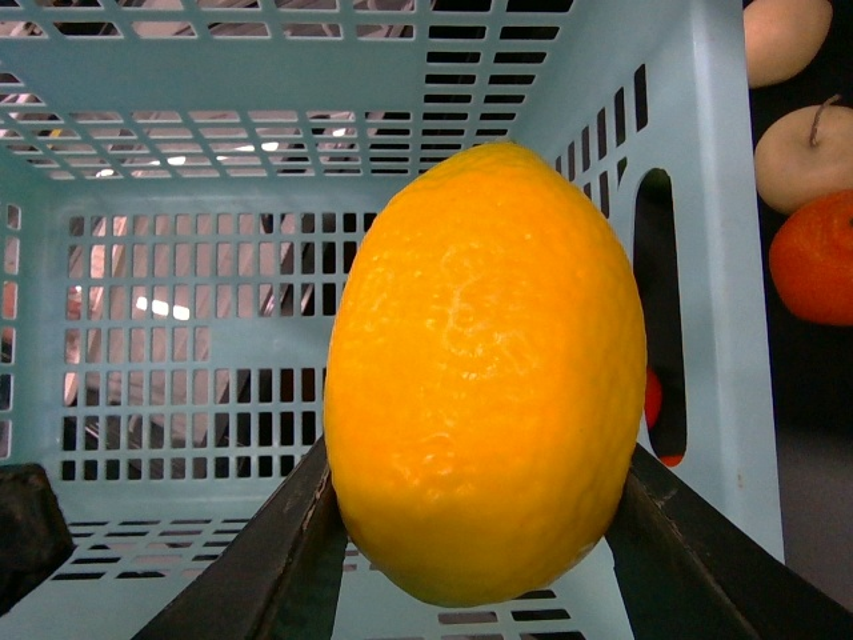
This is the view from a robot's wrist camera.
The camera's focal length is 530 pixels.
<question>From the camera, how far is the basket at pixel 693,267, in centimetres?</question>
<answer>17.6 cm</answer>
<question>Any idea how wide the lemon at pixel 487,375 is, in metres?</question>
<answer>0.047 m</answer>
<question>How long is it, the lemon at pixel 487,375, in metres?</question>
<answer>0.073 m</answer>
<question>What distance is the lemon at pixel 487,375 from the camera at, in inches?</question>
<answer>2.7 in</answer>
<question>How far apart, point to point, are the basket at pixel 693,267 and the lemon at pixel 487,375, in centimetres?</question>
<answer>13.7 cm</answer>
